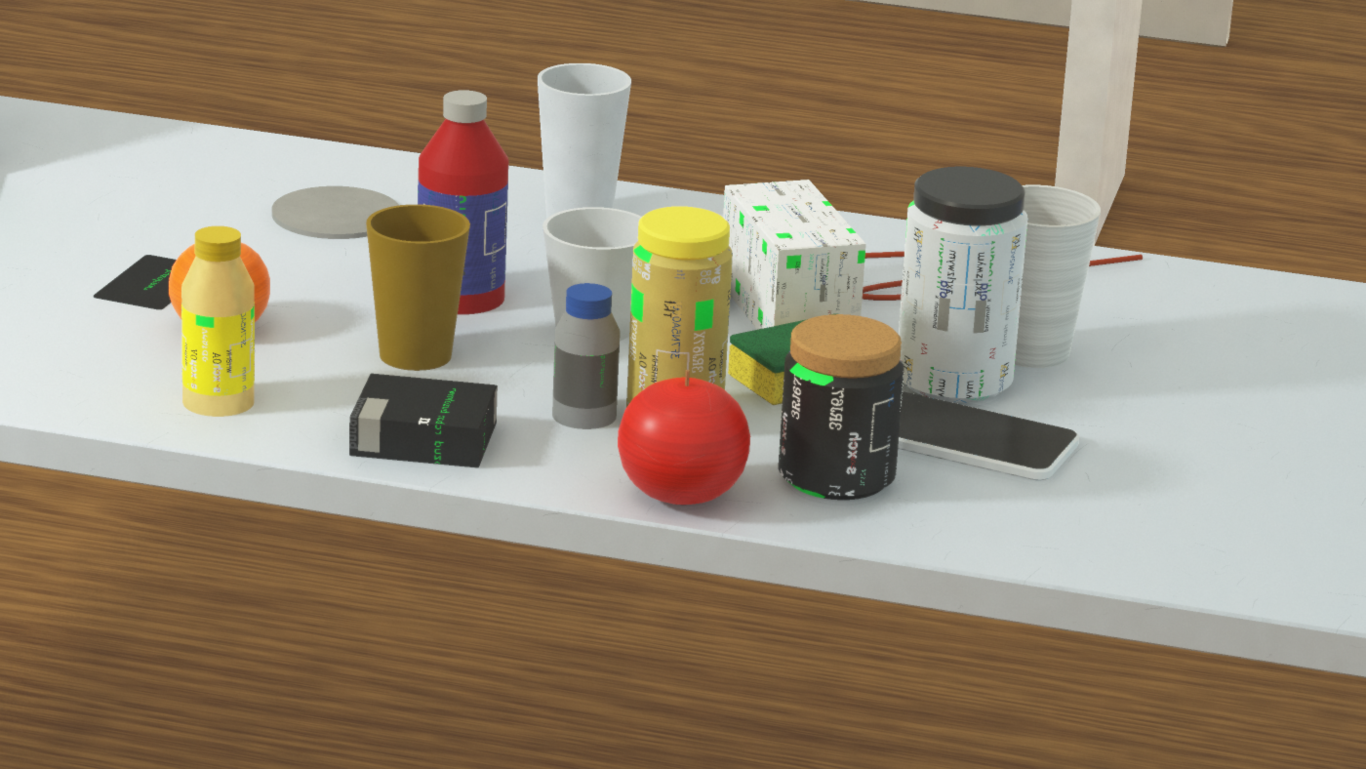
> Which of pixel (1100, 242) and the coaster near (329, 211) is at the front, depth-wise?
coaster near (329, 211)
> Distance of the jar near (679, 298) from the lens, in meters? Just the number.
2.49
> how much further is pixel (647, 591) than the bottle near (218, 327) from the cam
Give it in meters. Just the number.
1.15
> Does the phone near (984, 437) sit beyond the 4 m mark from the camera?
No.
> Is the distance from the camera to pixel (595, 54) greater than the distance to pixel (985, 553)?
Yes.
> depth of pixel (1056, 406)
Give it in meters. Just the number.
2.61
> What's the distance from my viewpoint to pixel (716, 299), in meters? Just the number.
2.50
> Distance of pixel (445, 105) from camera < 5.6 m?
Yes.
